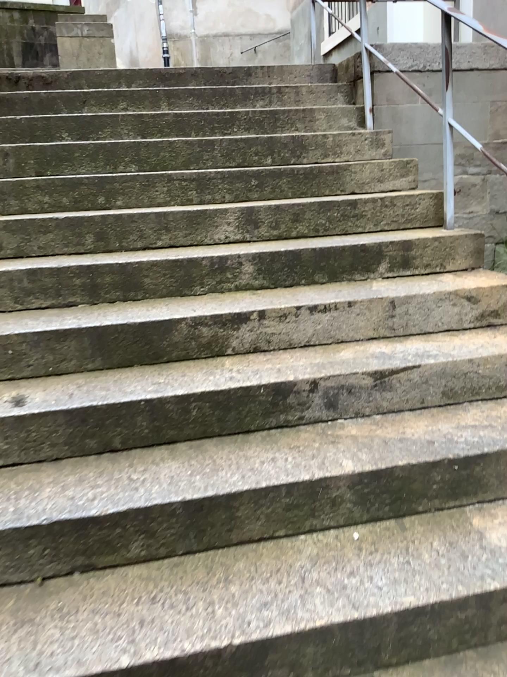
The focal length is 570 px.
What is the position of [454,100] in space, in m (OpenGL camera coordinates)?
(1.31, 1.50, -3.68)

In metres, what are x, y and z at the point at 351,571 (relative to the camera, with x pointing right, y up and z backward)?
(0.25, -0.60, -1.41)

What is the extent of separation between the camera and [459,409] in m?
1.87

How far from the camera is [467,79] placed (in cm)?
364

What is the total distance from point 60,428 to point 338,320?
1.04m

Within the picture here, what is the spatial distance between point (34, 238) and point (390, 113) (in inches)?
91.7

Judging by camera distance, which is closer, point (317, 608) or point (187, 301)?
point (317, 608)

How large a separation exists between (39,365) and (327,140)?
2205 millimetres

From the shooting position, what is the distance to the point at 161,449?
1726mm

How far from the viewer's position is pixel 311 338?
2090mm

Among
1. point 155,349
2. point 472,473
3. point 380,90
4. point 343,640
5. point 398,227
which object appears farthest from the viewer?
point 380,90

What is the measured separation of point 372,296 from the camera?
6.98 feet

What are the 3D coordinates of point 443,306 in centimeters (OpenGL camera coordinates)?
(74, 9, -218)

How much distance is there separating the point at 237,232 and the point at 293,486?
4.48 feet

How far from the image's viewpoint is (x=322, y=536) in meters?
1.54

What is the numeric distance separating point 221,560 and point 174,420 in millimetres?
447

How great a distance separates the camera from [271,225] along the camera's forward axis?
8.68ft

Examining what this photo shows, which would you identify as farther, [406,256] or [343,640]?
[406,256]

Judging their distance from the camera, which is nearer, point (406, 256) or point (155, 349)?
point (155, 349)

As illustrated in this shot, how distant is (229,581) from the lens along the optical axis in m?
1.38

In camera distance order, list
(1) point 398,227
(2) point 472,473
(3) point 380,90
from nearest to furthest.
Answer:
1. (2) point 472,473
2. (1) point 398,227
3. (3) point 380,90

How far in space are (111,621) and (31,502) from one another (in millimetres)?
379

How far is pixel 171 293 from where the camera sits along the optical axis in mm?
2250
